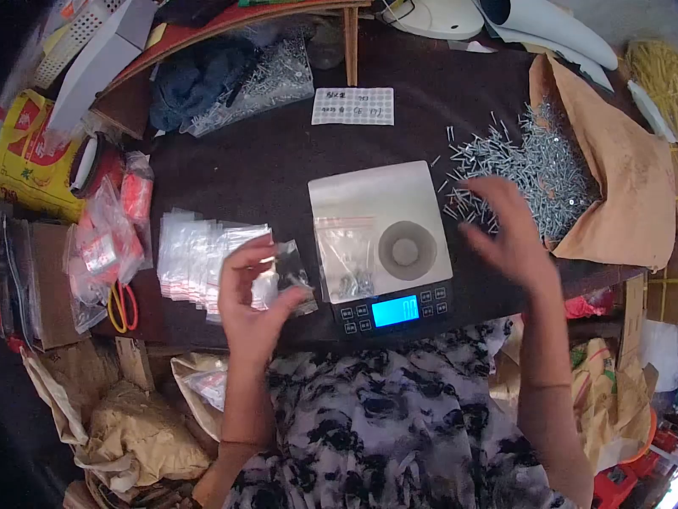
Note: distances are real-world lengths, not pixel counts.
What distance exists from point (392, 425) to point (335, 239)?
0.731ft

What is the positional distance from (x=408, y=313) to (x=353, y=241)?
0.123 m

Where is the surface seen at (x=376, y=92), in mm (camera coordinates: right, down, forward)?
(53, -260, 357)

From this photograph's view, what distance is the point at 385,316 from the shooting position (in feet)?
1.101

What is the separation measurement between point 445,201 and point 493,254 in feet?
0.416

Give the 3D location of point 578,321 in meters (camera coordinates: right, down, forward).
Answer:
(0.831, 0.244, 0.601)

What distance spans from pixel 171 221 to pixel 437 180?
0.428m

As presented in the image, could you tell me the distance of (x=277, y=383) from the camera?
16.75 inches

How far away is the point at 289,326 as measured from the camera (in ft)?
1.386

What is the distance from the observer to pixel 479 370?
1.096 ft

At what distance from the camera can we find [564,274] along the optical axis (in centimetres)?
30.7

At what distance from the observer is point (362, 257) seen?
1.021 feet

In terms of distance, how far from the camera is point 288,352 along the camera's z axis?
0.423m

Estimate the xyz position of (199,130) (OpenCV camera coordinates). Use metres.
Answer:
(-0.248, -0.212, 0.371)

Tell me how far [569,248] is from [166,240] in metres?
0.657

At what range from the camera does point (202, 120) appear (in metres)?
0.366

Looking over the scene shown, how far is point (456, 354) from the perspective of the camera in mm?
378
